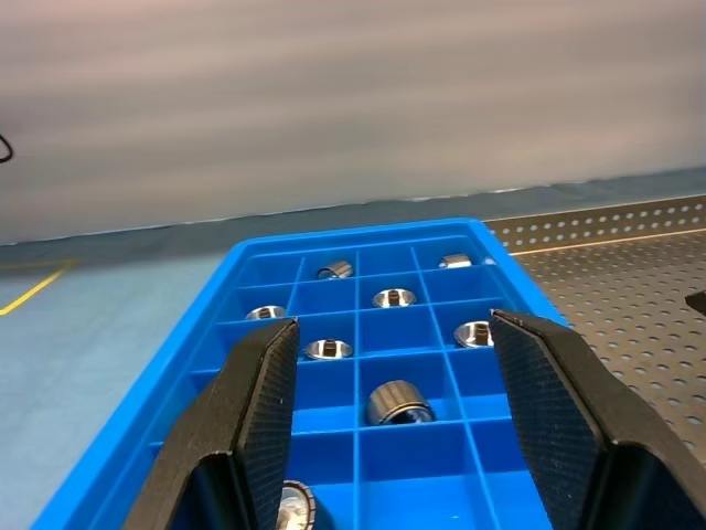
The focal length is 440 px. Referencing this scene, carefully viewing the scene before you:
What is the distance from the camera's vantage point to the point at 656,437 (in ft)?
0.199

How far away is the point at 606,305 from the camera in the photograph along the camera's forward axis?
14.71 inches

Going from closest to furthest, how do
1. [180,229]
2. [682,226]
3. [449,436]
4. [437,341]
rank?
[449,436] < [437,341] < [682,226] < [180,229]

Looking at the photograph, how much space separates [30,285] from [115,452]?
1.725 feet

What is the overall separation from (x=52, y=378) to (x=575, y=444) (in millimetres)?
440

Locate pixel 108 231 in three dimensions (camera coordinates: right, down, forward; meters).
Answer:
(-0.443, -0.064, 0.778)

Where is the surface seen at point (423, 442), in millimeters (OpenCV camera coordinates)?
(33, 85, 211)

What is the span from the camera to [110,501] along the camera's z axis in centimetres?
18.3

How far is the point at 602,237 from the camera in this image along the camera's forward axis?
49.9 centimetres

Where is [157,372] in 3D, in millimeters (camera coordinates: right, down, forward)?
(-112, 60, 246)

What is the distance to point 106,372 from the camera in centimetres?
37.9

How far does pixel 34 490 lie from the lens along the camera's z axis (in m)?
0.266

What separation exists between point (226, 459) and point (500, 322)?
0.217ft

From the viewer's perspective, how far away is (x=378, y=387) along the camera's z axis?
0.261 meters

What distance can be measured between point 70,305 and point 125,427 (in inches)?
15.29

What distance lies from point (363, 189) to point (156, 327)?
442 mm

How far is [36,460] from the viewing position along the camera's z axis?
0.289 metres

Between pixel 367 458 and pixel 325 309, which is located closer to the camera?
pixel 367 458

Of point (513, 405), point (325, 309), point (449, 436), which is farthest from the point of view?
point (325, 309)

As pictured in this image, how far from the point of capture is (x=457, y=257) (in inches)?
15.57

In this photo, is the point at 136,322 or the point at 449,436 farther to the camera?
the point at 136,322

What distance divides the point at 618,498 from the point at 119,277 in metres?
0.628

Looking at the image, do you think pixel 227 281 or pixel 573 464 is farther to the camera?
pixel 227 281
